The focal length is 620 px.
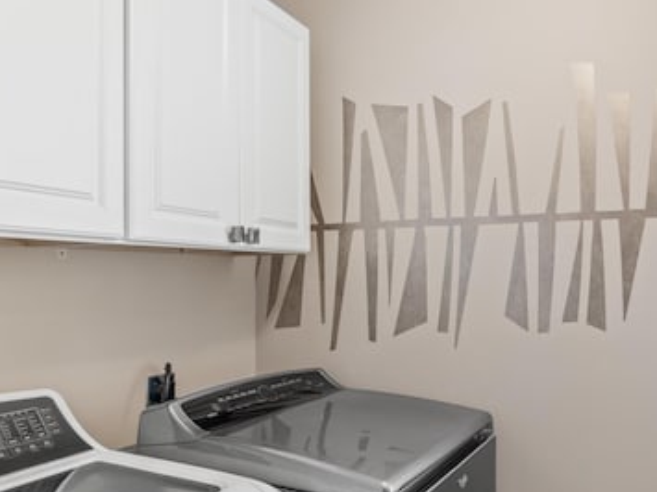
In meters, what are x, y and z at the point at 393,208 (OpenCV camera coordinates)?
(0.22, -0.13, 2.13)

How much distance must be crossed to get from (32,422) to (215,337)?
84 cm

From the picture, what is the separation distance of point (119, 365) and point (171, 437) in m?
0.40

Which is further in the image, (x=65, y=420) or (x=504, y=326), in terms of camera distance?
(x=504, y=326)

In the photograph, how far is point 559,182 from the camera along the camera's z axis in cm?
184

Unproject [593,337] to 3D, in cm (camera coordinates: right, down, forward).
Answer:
(78, 27, 176)

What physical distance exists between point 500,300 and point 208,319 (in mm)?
1004

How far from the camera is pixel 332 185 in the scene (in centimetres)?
227

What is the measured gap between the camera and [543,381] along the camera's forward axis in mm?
1827

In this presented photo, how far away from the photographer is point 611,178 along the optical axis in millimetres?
1766

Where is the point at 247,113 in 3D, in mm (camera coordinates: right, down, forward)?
(-228, -373, 1825)

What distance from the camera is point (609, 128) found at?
1778 millimetres

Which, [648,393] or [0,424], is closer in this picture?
[0,424]

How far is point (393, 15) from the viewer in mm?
2181

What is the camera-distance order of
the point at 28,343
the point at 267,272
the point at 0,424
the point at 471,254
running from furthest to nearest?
the point at 267,272, the point at 471,254, the point at 28,343, the point at 0,424

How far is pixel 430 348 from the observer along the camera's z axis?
6.63 feet

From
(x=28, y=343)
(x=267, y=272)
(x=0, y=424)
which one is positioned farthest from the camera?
(x=267, y=272)

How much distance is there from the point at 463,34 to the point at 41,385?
163cm

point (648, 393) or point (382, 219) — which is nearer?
point (648, 393)

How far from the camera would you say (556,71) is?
6.14ft

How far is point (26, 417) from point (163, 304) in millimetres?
664

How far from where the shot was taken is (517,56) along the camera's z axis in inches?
76.4

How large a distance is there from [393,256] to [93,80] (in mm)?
1093
